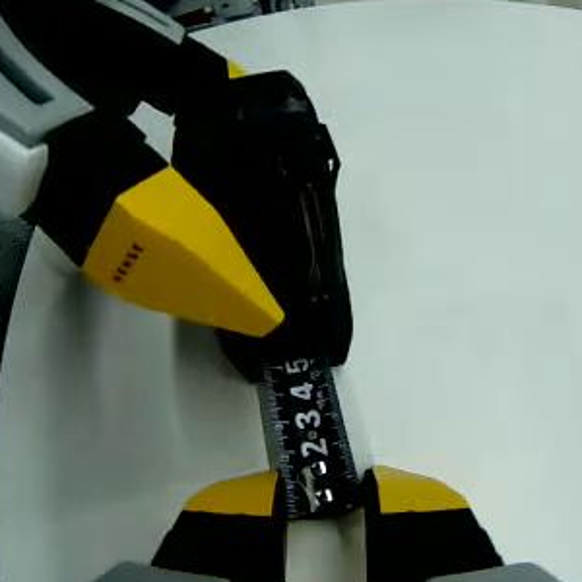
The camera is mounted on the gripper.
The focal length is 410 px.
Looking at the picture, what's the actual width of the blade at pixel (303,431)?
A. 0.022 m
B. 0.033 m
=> A.
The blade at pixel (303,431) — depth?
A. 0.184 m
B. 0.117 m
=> B.
